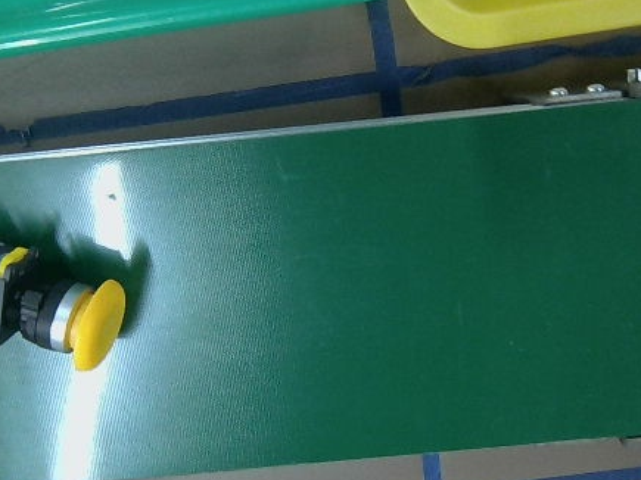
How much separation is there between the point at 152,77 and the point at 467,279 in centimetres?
18.1

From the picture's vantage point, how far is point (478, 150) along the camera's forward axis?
0.272 metres

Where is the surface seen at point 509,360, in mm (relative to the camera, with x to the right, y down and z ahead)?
(83, 53, 293)

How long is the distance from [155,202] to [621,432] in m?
0.227

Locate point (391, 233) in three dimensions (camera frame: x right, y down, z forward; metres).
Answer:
(0.029, -0.003, 0.283)

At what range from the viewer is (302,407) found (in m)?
0.304

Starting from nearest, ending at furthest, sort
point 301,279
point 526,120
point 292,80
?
point 526,120 < point 301,279 < point 292,80

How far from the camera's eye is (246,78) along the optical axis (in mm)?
341

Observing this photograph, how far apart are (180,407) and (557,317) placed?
0.561ft

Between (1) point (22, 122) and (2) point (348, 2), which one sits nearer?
(2) point (348, 2)

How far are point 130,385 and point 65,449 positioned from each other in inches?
1.81

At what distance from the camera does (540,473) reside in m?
0.386

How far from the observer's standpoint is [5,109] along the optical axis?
0.351 metres

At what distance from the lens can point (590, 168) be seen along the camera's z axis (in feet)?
0.890

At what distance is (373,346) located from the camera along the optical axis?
29.6cm

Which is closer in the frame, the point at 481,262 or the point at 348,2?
the point at 481,262

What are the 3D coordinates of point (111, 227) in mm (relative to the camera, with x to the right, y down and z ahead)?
(-86, -5, 290)

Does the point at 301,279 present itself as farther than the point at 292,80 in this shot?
No

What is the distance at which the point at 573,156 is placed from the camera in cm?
27.0

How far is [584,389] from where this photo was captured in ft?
0.965

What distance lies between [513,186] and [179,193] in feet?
0.445

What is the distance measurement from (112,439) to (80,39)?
180 mm

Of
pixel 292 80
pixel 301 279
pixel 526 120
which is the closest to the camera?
pixel 526 120
